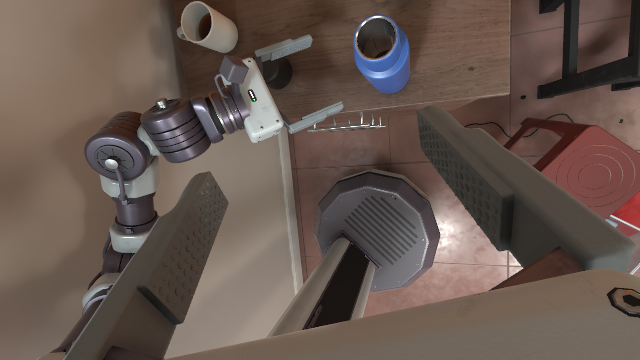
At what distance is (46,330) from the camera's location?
1.693 ft

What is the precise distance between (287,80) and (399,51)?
1.046 feet

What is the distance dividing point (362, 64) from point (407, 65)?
7.6cm

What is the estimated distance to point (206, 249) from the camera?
0.124 meters

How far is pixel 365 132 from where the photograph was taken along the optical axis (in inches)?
54.64

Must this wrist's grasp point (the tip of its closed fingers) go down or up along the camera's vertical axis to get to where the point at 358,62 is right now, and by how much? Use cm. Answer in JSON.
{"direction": "up", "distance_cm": 15.9}

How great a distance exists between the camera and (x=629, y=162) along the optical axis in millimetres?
752

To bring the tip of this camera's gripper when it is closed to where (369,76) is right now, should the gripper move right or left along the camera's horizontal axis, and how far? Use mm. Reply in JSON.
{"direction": "right", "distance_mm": 74}

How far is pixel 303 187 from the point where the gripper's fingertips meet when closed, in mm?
1392

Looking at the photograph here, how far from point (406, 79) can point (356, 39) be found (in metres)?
0.204

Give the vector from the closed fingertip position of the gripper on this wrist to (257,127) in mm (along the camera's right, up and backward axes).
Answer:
(-86, 64, -261)

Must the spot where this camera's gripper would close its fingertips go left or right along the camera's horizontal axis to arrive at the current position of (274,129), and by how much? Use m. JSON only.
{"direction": "left", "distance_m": 0.063}

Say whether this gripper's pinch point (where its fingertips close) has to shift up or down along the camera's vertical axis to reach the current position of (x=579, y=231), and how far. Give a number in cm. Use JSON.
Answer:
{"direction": "down", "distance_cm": 2.1}

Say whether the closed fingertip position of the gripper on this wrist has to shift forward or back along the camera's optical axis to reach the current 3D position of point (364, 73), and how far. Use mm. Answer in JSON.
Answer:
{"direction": "forward", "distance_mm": 269}

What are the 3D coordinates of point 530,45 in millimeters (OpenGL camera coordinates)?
(832, 531, -1137)

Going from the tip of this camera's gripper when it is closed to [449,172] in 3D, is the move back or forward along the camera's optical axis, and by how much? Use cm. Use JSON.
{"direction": "back", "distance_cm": 3.7}

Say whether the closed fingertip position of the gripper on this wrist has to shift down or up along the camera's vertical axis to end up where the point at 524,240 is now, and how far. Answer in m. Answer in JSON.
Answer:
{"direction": "down", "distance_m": 0.026}

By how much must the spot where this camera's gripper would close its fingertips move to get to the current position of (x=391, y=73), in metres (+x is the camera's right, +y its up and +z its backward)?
(0.103, 0.139, -0.257)

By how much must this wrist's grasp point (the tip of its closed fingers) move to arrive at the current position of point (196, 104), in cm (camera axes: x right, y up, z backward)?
(-16.3, 9.2, -24.1)

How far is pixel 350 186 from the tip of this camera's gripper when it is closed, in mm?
1082
